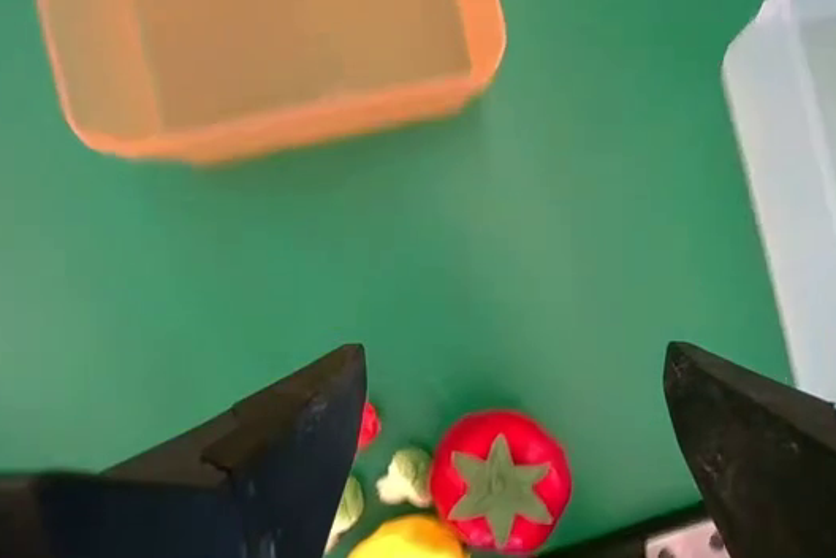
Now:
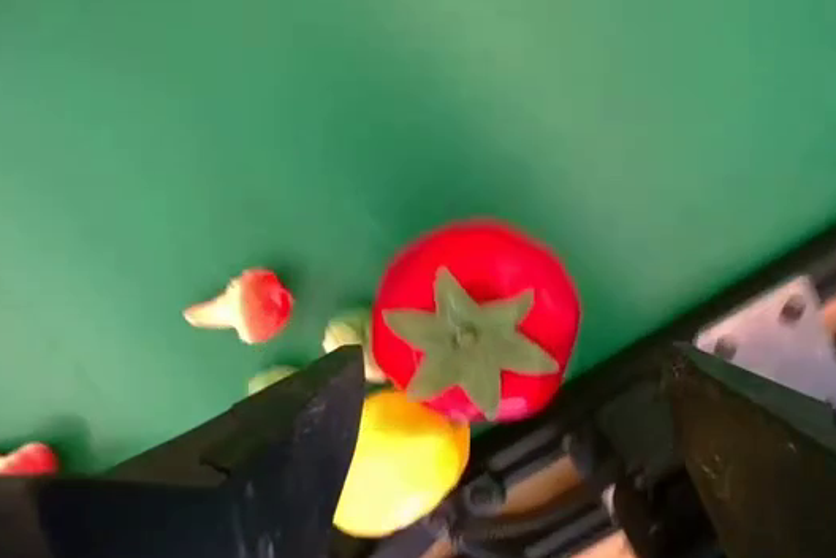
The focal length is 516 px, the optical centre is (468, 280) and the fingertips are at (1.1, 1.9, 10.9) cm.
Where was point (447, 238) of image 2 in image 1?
[501, 416]
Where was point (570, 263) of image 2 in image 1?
[569, 457]
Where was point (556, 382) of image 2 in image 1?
[547, 533]
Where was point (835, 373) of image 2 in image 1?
out of view
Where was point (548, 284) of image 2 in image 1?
[556, 465]
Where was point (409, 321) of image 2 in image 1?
[467, 463]
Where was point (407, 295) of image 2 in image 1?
[468, 446]
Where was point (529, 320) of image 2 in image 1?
[541, 484]
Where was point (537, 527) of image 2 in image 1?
out of view
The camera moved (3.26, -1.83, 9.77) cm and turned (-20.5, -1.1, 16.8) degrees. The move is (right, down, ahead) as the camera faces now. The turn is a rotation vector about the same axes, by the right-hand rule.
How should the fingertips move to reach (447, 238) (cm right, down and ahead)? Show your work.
Same point in image 1: (501, 416)
Lens distortion: small
With the camera's turn undone = (501, 416) rotated by (20.5, 1.1, -16.8) degrees = (520, 214)
Shift in x = 520 − 447 = 73 px
Pixels from centre = 520 − 468 = 52 px
Depth = (focal length × move right − pixels from centre × move ahead) / shift = (516 × 3.26 − 52 × 9.77) / 73 = (1682.16 − 508.04) / 73 = 1174.12 / 73 = 16.1 cm
Right of the camera = (x − centre x) × depth / focal length = (447 − 468) × 16.1 / 516 = -0.7 cm
Down from the camera = (y − centre y) × depth / focal length = (238 − 280) × 16.1 / 516 = -1.3 cm
Offset = (right, down, depth) − fingertips = (-0.7, -1.3, 16.1) − (1.1, 1.9, 10.9) = (-1.8, -3.2, 5.2) cm
Between the fingers? no
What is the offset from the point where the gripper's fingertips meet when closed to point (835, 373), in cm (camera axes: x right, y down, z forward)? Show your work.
Same point in image 1: out of view, so can't triangulate
Depth by eye ≈ 20.6 cm
Right of the camera ≈ 14.8 cm
Down from the camera ≈ 3.8 cm
Offset = (right, down, depth) − fingertips = (14.8, 3.8, 20.6) − (1.1, 1.9, 10.9) = (13.7, 1.9, 9.7) cm
Between the fingers? no
